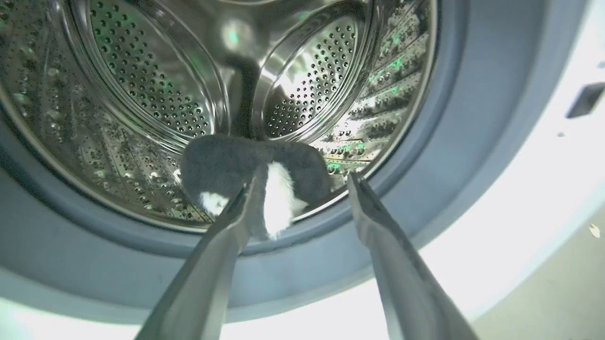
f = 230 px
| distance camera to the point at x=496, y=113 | 0.150 meters |
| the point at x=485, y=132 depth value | 0.159 meters |
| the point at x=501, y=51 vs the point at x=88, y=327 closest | The point at x=501, y=51 |
